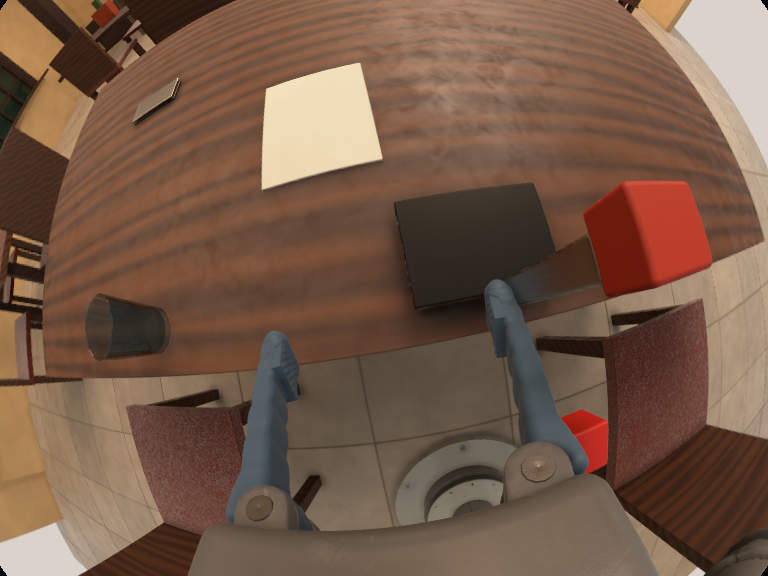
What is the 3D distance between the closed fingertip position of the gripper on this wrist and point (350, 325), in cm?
7.6

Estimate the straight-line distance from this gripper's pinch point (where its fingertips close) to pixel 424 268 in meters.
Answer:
0.066

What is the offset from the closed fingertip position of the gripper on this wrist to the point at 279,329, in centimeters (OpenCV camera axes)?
(-9.8, 1.3, 7.4)

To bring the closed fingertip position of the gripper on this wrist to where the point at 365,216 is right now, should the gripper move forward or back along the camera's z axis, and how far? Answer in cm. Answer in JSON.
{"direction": "forward", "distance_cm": 8.2}

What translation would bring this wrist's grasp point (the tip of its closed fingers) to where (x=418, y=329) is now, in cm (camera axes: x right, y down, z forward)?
(2.7, 1.0, 6.3)

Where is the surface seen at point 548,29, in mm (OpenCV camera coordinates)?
(283, -444, 287)

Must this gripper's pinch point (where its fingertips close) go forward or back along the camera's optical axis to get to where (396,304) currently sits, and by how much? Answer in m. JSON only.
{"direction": "forward", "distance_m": 0.068}

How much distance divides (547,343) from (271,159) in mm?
925

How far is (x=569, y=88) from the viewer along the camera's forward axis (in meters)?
0.264

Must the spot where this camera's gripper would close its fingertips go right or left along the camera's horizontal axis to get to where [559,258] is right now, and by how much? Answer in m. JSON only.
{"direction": "right", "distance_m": 0.067}

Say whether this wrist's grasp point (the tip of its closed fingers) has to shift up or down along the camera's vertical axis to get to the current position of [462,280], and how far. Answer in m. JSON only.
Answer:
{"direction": "up", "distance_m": 0.031}

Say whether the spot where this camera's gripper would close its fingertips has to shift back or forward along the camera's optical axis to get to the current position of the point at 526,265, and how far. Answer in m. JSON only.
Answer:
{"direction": "forward", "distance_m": 0.036}

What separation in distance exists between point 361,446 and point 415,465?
206 millimetres

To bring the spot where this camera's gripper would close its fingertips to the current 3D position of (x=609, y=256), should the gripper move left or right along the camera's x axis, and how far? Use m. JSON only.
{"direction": "right", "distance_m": 0.057}

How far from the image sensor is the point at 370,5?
319 mm

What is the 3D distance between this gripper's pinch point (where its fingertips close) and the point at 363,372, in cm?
83.2

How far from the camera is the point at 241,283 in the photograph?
259 mm

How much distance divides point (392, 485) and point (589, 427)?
3.408ft

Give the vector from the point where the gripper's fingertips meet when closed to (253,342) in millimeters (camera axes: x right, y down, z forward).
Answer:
(-126, 26, 74)

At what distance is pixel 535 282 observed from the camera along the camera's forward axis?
0.402 feet
